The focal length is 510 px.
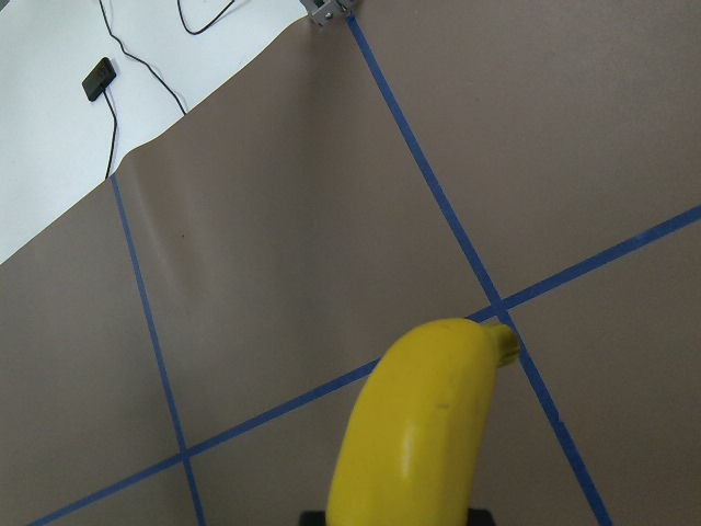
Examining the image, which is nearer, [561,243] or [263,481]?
[561,243]

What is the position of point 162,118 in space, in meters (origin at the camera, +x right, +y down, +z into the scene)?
(-0.314, -0.237, 0.842)

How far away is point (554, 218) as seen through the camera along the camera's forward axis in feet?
1.44

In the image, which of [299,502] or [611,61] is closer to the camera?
[611,61]

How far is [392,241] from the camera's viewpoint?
505 millimetres

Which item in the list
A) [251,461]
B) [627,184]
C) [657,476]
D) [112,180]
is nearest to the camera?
[657,476]

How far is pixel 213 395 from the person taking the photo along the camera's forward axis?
0.58m

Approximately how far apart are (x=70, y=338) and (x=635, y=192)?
0.71 m

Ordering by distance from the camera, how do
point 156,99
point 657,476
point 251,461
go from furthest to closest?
point 156,99
point 251,461
point 657,476

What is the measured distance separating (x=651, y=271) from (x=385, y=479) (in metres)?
0.36

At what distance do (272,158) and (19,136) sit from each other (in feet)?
2.46

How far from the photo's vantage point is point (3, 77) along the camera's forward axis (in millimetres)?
1095

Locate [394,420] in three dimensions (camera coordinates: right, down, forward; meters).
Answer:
(0.013, 0.046, 0.146)

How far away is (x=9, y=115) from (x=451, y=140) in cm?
101.7

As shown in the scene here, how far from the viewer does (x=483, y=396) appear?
0.523 feet

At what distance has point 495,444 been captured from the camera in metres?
0.44

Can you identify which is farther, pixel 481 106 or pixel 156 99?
pixel 156 99

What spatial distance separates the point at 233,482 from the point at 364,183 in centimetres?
35.5

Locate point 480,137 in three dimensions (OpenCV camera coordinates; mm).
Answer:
(123, -117, 478)

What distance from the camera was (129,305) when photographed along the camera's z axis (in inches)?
26.19

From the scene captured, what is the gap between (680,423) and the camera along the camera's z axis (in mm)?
378

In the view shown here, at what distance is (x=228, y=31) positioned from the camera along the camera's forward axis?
0.80m

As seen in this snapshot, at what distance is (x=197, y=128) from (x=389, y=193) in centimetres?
29.0
